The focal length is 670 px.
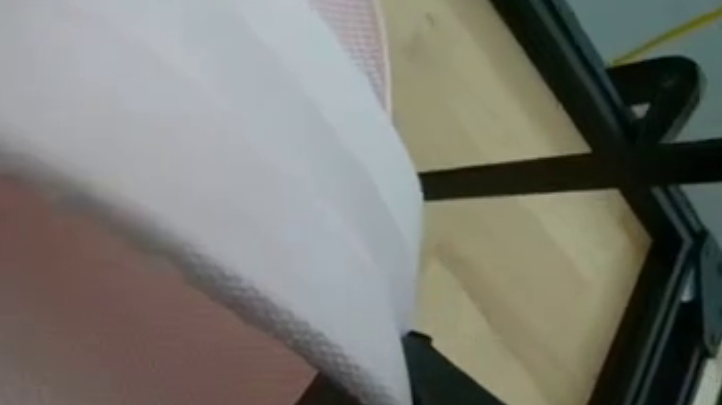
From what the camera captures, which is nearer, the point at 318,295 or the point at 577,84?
the point at 318,295

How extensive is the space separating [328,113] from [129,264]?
0.05 metres

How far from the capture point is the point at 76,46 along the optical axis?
84mm

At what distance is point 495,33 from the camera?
1.128ft

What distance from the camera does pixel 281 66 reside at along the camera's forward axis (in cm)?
11.1

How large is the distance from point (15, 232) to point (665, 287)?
0.39 metres

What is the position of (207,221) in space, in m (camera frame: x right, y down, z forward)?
(-0.018, 0.002, 0.077)

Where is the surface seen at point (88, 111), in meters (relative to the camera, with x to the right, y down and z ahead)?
(-0.032, -0.011, 0.078)

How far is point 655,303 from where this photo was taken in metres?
0.41

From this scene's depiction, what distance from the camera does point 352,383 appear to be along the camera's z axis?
0.08m

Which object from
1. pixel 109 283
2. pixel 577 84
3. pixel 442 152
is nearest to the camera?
pixel 109 283

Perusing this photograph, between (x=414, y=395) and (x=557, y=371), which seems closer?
(x=414, y=395)

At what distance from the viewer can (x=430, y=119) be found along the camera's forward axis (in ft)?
1.03

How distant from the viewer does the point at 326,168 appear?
103 millimetres

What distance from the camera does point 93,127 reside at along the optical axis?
76 mm

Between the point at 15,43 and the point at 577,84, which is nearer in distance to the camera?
the point at 15,43

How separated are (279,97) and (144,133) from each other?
2.9cm

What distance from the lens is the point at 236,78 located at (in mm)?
100

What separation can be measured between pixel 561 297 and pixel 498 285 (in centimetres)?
5.6

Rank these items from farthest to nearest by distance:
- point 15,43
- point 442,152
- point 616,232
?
point 616,232, point 442,152, point 15,43

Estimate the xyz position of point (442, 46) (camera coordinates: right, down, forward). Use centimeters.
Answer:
(3.7, -7.3, 32.0)
